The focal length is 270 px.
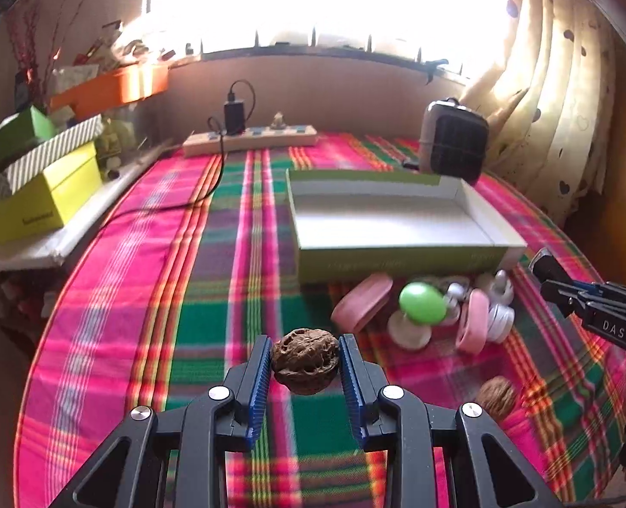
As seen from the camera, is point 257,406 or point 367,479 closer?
point 257,406

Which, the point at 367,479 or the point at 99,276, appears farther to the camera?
the point at 99,276

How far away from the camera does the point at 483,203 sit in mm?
278

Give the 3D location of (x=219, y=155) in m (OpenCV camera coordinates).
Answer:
(-0.168, -0.181, 0.437)

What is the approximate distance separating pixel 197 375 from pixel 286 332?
0.065 m

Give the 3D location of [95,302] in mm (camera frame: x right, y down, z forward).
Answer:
(-190, 38, 171)

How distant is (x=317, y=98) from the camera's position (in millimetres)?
580

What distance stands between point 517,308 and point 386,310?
141 mm

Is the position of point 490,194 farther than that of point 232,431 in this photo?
Yes

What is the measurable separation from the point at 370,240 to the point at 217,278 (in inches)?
5.63

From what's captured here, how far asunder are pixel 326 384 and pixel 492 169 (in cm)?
77.6

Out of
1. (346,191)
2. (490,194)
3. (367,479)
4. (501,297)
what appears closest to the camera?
(367,479)

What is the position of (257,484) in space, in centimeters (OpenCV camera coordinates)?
(-2.7, 11.5, 9.3)

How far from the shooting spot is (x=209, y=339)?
0.160m

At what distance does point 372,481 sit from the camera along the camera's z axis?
3.81 inches

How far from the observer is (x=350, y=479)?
98 mm

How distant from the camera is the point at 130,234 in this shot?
24.6 cm

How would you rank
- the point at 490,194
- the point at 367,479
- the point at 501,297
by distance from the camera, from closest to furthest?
1. the point at 367,479
2. the point at 501,297
3. the point at 490,194

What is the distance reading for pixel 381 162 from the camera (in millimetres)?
437

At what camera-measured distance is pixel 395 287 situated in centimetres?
20.4

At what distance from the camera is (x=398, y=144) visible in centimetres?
55.9

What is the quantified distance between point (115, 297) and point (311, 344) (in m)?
0.185
